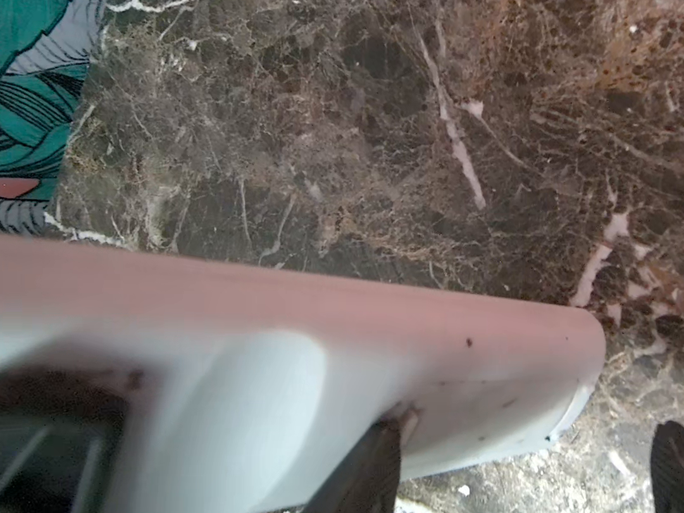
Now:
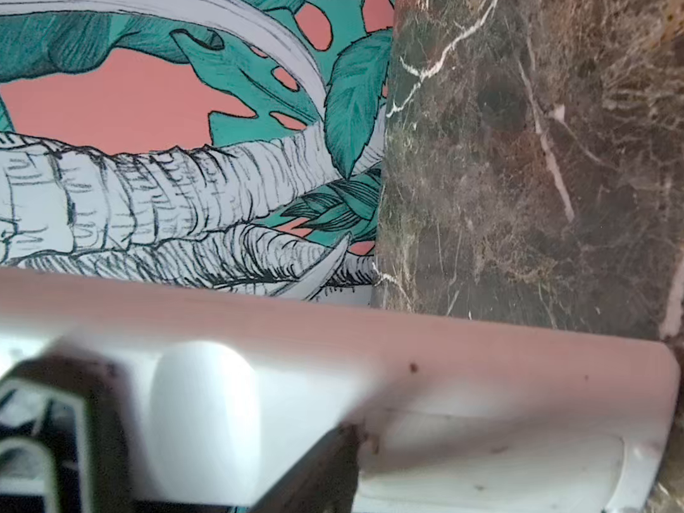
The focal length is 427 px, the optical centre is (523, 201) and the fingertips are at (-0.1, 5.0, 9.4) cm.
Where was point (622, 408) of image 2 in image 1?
[583, 359]
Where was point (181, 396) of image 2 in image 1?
[221, 400]
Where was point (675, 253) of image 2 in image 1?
[590, 246]
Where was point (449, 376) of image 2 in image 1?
[492, 347]
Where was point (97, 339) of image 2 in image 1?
[123, 339]
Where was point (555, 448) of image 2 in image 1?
[539, 400]
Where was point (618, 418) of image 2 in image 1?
[580, 366]
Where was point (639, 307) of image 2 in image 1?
[551, 285]
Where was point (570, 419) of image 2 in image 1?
[554, 375]
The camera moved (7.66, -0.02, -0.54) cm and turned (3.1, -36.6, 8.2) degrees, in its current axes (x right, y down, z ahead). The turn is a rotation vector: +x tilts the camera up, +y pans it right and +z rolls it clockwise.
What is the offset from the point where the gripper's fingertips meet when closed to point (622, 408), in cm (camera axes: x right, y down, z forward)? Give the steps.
Same point in image 1: (583, 359)
Lens distortion: small
With the camera's turn undone = (583, 359) rotated by (-3.1, 36.6, -8.2) degrees = (993, 420)
Shift in x = 993 - 622 = 371 px
Pixels from centre = 993 - 523 = 470 px
Depth = (focal length * move right - pixels from centre * move ahead) / shift = (427 * 7.66 - 470 * (-0.54)) / 371 = (3270.82 - (-253.8)) / 371 = 3524.62 / 371 = 9.5 cm
Right of the camera ≈ 2.2 cm
Down from the camera ≈ 4.3 cm
From the fingertips = (right, down, depth) - fingertips = (2.2, 4.3, 9.5) - (-0.1, 5.0, 9.4) = (2.3, -0.7, 0.1) cm
Is that point where the fingertips would close? maybe
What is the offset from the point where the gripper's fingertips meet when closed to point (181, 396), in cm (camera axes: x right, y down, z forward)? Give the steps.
Same point in image 1: (221, 400)
Lens distortion: small
With the camera's turn undone = (221, 400) rotated by (-3.1, 36.6, -8.2) degrees = (556, 409)
Shift in x = 556 - 181 = 375 px
Pixels from centre = 556 - 523 = 33 px
Depth = (focal length * move right - pixels from centre * move ahead) / shift = (427 * 7.66 - 33 * (-0.54)) / 375 = (3270.82 - (-17.82)) / 375 = 3288.64 / 375 = 8.8 cm
Right of the camera ≈ -7.1 cm
Down from the camera ≈ 3.7 cm
From the fingertips = (right, down, depth) - fingertips = (-7.1, 3.7, 8.8) - (-0.1, 5.0, 9.4) = (-7.0, -1.3, -0.6) cm
Is that point where the fingertips would close? no
